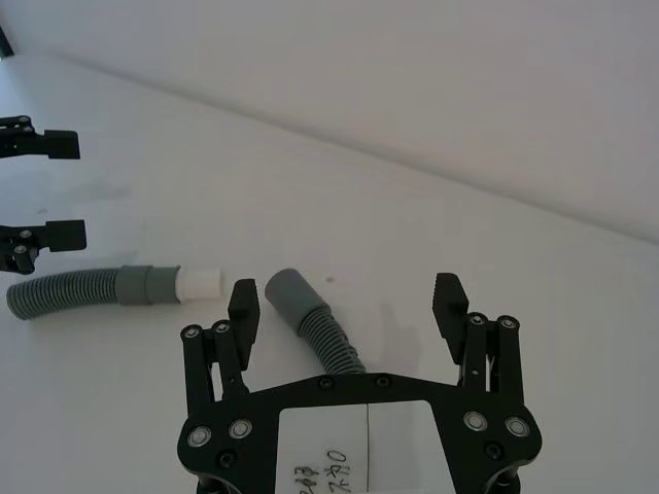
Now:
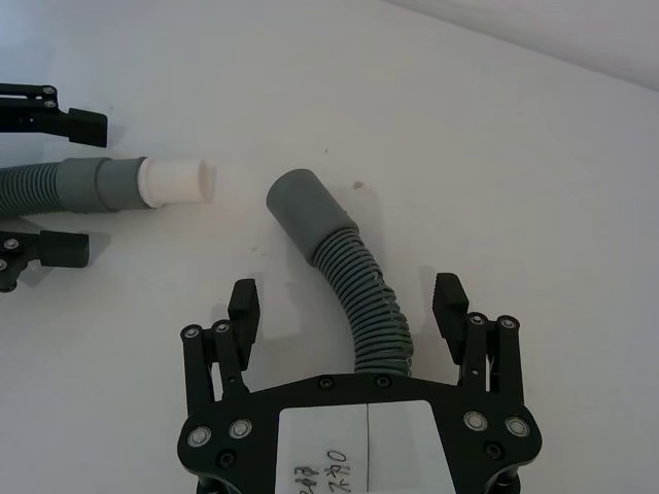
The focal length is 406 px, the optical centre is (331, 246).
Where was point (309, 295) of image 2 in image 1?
[295, 363]
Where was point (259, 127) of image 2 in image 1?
[258, 245]
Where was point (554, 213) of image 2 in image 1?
hidden
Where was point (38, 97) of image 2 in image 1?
moved
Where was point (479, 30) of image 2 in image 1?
[411, 180]
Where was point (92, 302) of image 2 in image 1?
[133, 370]
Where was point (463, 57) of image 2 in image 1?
[400, 198]
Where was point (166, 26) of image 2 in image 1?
[188, 173]
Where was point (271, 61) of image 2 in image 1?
[265, 199]
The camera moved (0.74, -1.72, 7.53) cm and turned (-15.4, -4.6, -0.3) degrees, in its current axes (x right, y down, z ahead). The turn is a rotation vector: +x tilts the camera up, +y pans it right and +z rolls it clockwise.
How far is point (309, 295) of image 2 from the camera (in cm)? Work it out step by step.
Same point in image 1: (295, 363)
Lens distortion: small
Corrected for the turn = (295, 363) rotated by (15.4, 4.6, 0.3) degrees = (328, 250)
Parallax in y = 250 − 295 = -45 px
Pixels from centre = 250 − 246 = 4 px
Depth = (focal length × move down − pixels from centre × move ahead) ÷ parallax = (406 × (-1.72) − 4 × 7.53) ÷ (-45) = (-698.32 − 30.12) ÷ (-45) = -728.44 ÷ (-45) = 16.2 cm
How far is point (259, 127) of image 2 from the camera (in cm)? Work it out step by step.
Same point in image 1: (258, 245)
Lens distortion: small
Corrected for the turn = (258, 245) rotated by (15.4, 4.6, 0.3) degrees = (290, 133)
Parallax in x = 290 − 259 = 31 px
Pixels from centre = 290 − 331 = -41 px
Depth = (focal length × move right − pixels from centre × move ahead) ÷ parallax = (406 × 0.74 − (-41) × 7.53) ÷ 31 = (300.44 − (-308.73)) ÷ 31 = 609.17 ÷ 31 = 19.7 cm
